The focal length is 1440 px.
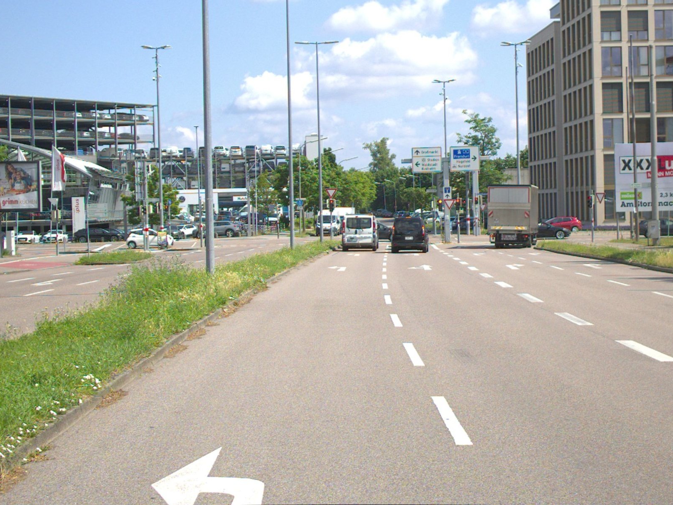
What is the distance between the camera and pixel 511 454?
32.5 feet

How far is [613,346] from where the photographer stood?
752 inches

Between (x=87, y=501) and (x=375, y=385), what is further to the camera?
(x=375, y=385)

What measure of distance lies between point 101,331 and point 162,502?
9786 millimetres

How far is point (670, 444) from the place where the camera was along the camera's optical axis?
10.4 meters

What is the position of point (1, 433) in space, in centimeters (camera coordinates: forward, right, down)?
(903, -209, 112)

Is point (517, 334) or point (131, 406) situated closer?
point (131, 406)

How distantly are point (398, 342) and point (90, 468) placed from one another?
10450 millimetres

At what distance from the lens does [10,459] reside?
882 centimetres

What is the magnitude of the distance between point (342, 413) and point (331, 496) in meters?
3.78

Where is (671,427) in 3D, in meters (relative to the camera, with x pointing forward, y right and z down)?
(11.32, 2.64, 1.37)

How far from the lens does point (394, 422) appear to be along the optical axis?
11.5 m

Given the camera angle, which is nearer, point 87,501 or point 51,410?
point 87,501

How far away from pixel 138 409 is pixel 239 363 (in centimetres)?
421

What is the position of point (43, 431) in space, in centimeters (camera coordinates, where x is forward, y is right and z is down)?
(979, -198, 121)

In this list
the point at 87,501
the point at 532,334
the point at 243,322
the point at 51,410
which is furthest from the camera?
the point at 243,322

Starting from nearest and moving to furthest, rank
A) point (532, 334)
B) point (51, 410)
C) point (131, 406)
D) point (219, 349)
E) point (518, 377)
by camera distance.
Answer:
point (51, 410)
point (131, 406)
point (518, 377)
point (219, 349)
point (532, 334)

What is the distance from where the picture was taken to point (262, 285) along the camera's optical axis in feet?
106

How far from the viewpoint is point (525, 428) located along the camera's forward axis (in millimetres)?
11313

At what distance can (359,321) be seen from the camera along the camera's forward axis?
23636mm

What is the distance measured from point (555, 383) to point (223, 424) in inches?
174

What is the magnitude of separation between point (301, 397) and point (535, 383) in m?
2.67

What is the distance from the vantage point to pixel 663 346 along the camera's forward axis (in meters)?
19.0
